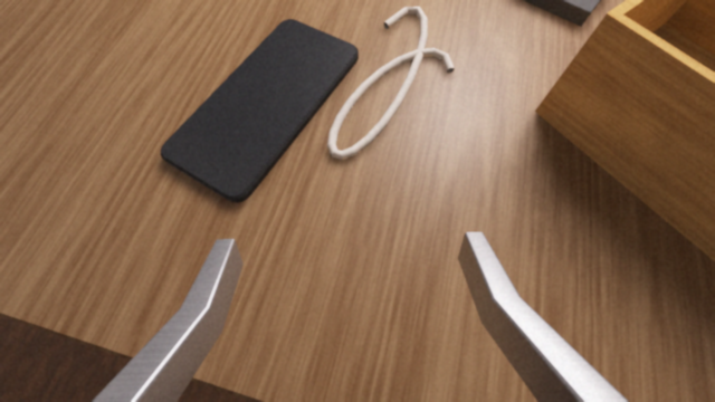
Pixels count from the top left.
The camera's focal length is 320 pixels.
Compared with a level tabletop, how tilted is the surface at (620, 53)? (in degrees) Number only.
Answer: 90
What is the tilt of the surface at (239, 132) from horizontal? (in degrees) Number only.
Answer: 0
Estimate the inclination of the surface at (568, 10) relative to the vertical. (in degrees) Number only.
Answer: 1
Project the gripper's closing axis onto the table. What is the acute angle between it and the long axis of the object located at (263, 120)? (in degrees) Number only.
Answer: 57
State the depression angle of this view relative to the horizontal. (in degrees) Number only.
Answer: 67
